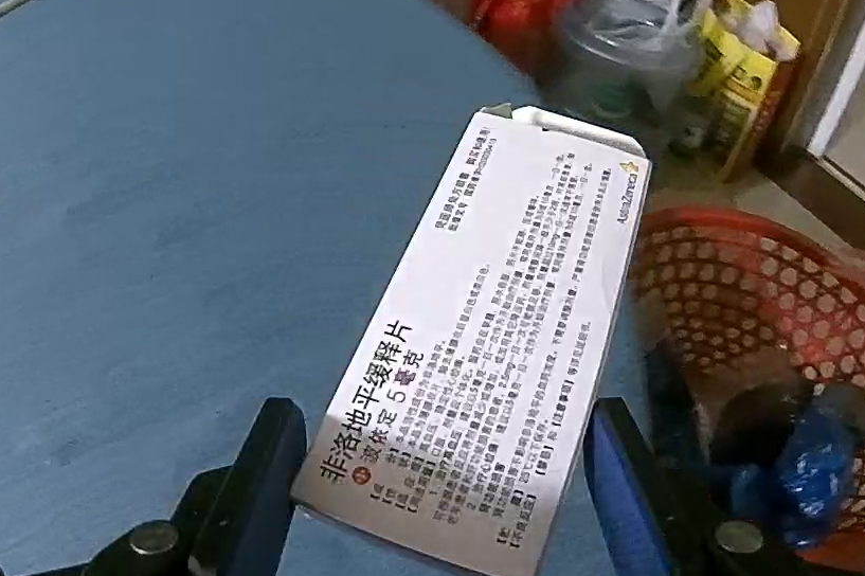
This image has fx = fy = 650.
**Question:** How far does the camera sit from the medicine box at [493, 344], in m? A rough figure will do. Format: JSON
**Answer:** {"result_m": 0.12}

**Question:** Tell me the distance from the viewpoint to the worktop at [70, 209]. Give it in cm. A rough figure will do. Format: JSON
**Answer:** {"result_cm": 28}

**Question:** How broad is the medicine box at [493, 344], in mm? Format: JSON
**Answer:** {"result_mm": 44}

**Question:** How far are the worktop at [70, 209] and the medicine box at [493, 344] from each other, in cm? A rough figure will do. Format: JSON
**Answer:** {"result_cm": 25}

